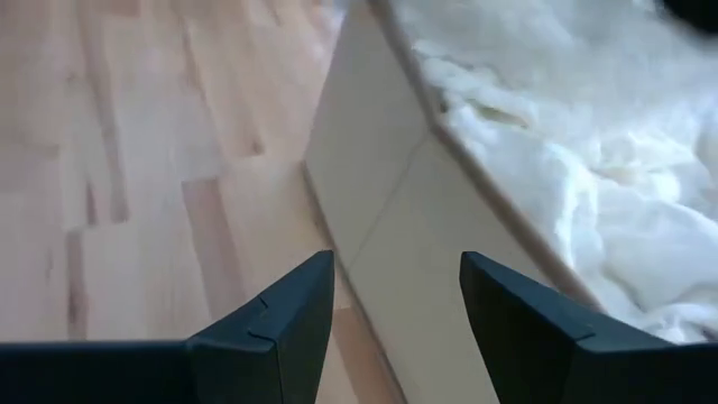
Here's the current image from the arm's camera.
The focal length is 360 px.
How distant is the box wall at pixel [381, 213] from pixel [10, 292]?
25.6 cm
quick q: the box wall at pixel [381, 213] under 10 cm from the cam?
nope
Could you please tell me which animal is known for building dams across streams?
The beaver
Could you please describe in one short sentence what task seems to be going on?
The open gripper seems to be reaching toward the edge of a container, perhaps to handle what is inside.
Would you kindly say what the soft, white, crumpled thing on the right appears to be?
White fabric
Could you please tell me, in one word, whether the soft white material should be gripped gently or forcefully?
Gently
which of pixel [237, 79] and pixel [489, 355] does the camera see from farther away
pixel [237, 79]
